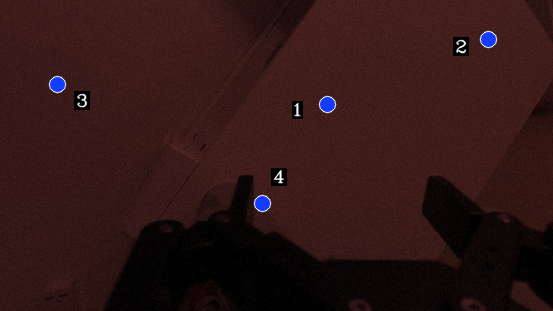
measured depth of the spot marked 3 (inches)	21
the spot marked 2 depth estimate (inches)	15
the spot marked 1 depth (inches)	14
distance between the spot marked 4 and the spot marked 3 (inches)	17
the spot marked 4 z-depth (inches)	14
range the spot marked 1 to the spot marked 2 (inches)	9
